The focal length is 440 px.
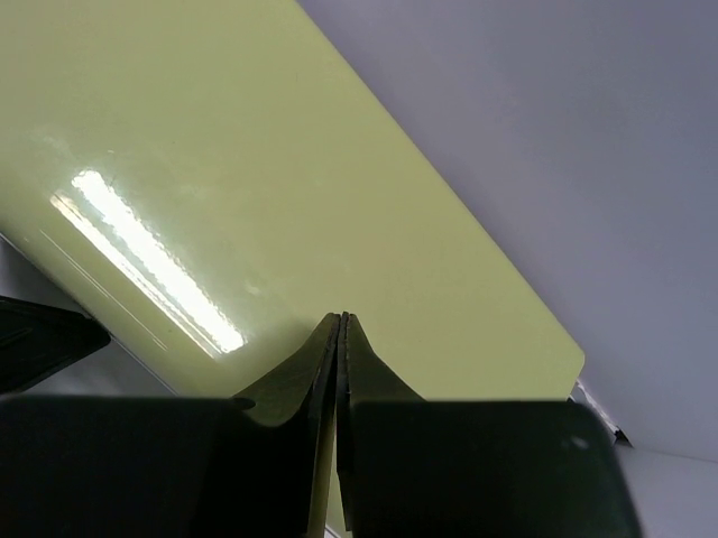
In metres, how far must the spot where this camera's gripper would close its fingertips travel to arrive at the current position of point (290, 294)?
0.023

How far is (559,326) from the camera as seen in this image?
8.70 inches

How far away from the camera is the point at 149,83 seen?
0.148 meters

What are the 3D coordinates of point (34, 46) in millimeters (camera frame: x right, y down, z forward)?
(-100, -71, 134)

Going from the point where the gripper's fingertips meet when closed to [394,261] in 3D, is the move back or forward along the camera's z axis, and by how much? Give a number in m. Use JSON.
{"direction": "forward", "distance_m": 0.032}

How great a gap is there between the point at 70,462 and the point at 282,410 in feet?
0.137

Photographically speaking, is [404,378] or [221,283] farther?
[404,378]

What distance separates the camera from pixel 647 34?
274 millimetres

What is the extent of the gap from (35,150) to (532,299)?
0.680 ft

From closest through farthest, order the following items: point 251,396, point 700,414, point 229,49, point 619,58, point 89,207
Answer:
1. point 251,396
2. point 89,207
3. point 229,49
4. point 619,58
5. point 700,414

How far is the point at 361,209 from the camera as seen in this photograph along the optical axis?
17.9 cm

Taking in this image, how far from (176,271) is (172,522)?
125mm

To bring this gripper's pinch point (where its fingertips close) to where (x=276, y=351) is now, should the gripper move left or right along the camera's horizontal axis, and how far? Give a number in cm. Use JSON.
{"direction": "left", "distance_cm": 2.2}

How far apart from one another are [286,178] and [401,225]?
2.05 inches

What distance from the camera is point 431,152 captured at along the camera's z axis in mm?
448

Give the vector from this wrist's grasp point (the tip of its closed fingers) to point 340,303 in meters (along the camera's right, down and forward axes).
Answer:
(-0.001, -0.006, 0.017)

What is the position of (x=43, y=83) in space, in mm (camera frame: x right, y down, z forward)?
(-97, -59, 133)

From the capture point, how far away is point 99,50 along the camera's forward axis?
0.466ft

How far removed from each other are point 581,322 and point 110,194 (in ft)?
1.539

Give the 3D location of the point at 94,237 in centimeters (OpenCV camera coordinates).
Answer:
(-8.1, -1.2, 13.4)

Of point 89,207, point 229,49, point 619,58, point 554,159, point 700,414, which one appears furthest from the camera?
point 700,414

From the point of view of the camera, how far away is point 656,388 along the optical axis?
1.525 feet

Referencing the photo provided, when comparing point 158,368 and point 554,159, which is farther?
point 554,159

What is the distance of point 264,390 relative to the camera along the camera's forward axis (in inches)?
3.26

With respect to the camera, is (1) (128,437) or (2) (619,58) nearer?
(1) (128,437)

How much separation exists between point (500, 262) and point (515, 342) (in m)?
0.038

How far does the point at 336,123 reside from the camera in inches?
7.09
